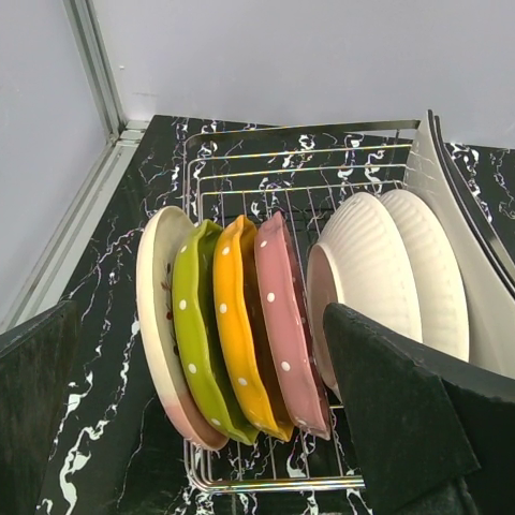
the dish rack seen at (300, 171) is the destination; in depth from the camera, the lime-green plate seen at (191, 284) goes farther
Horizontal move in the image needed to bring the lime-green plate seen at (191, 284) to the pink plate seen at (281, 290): right.
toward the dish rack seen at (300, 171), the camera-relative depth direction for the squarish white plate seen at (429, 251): farther
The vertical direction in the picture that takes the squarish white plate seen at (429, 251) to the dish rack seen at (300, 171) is up.
